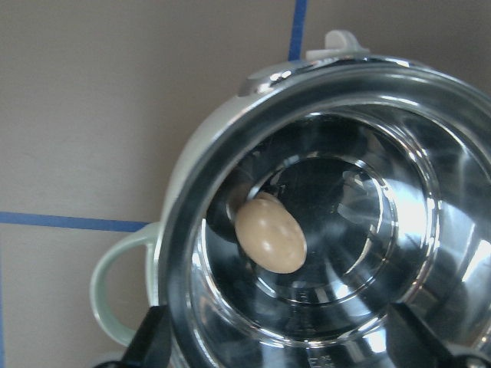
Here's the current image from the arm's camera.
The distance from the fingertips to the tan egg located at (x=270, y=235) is 8 centimetres.
